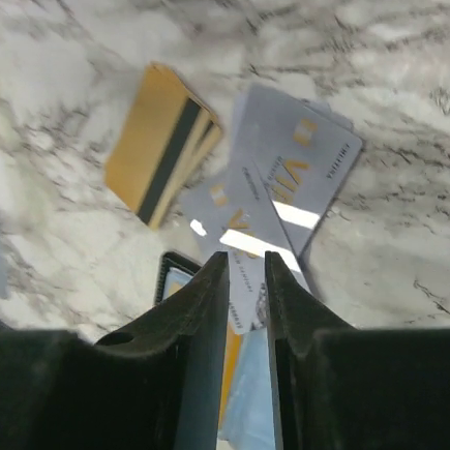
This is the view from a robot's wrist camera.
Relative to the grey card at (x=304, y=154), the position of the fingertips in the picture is lower.
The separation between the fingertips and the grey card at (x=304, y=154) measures 6.9 centimetres.
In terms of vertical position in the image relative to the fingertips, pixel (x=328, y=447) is further down.
